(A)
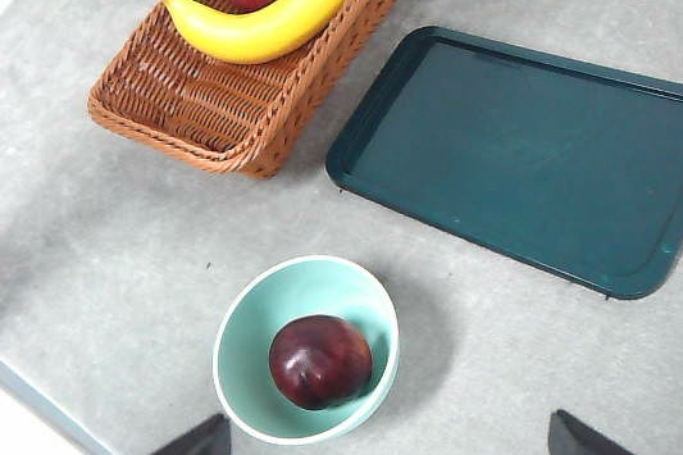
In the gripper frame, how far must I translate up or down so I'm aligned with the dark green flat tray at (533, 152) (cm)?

1.4 cm up

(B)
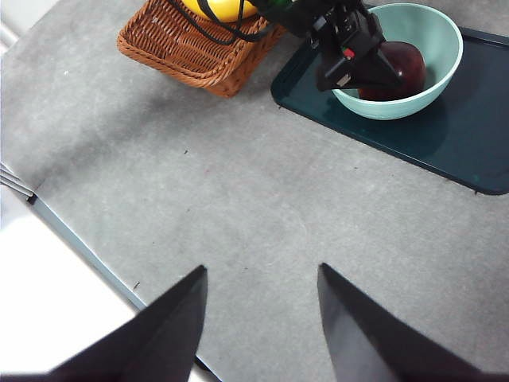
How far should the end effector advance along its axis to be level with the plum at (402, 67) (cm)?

23.0 cm

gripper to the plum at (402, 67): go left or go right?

Right

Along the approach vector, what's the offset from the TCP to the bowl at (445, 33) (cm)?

25.0 cm

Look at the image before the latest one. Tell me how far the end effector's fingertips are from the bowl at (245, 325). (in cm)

27.5 cm

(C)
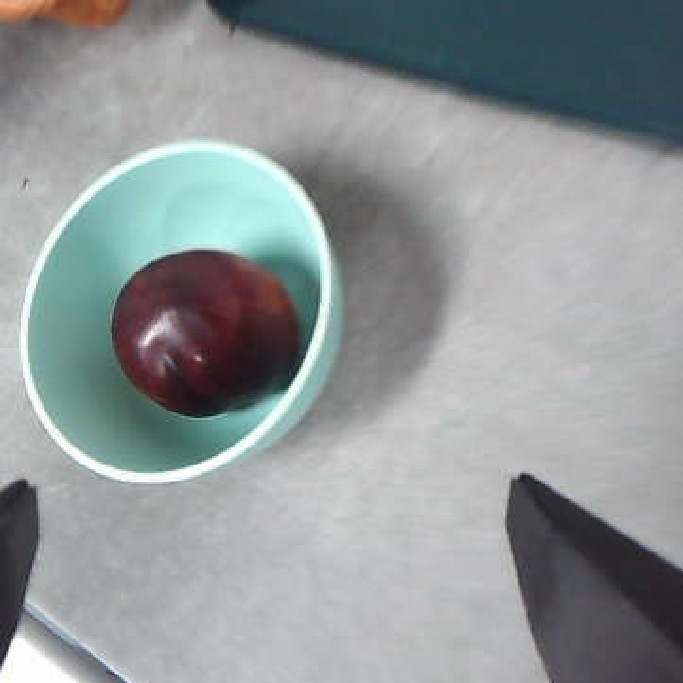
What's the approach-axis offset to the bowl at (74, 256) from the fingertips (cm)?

19.9 cm

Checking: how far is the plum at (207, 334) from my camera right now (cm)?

27.8 cm

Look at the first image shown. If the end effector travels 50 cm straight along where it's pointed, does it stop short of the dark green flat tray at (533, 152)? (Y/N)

N

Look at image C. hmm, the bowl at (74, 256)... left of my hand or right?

Left

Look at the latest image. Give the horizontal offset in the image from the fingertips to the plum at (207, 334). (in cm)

2.2 cm left

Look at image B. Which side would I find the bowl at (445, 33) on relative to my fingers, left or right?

Right

